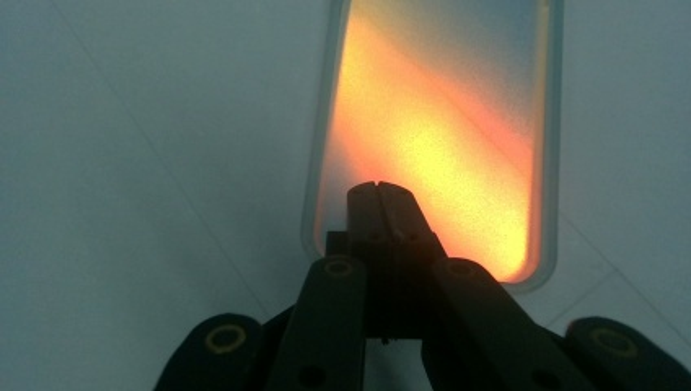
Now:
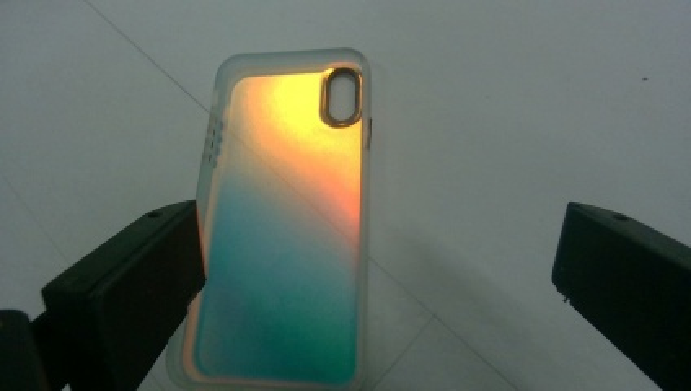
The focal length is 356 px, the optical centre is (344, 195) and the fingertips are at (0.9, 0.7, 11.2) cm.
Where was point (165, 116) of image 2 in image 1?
out of view
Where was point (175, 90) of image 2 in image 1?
out of view
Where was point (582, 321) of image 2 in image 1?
out of view
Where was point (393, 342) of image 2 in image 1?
[557, 295]
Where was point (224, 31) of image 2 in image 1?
out of view
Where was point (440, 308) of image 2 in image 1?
[625, 264]
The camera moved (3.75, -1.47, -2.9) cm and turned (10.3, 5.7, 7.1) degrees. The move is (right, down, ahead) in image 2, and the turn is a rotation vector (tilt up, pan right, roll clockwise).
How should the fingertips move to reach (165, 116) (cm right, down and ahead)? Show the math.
Same point in image 1: out of view, so can't triangulate
Depth by eye ≈ 17.5 cm
Right of the camera = (x − centre x) × depth / focal length = (165 − 344) × 17.5 / 356 = -8.8 cm
Down from the camera = (y − centre y) × depth / focal length = (116 − 195) × 17.5 / 356 = -3.9 cm
From the fingertips = (right, down, depth) − fingertips = (-8.8, -3.9, 17.5) − (0.9, 0.7, 11.2) = (-9.7, -4.6, 6.3) cm
Is that point where the fingertips would close? no
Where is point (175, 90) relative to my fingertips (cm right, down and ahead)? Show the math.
Same point in image 1: out of view, so can't triangulate
Depth by eye ≈ 18.0 cm
Right of the camera ≈ -8.7 cm
Down from the camera ≈ -5.3 cm
From the fingertips = (right, down, depth) − fingertips = (-8.7, -5.3, 18.0) − (0.9, 0.7, 11.2) = (-9.6, -6.0, 6.8) cm
Is that point where the fingertips would close? no
